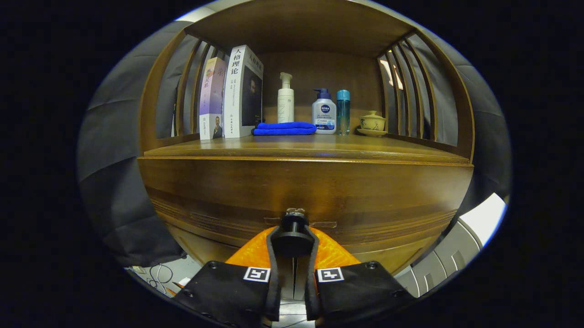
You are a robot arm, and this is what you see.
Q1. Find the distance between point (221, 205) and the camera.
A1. 6.0 inches

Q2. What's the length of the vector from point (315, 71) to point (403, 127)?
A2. 15.3 inches

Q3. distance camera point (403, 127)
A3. 13.7 inches

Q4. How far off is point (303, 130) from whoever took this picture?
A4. 13.1 inches

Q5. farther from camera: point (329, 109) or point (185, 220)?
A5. point (329, 109)

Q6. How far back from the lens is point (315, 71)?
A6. 17.5 inches

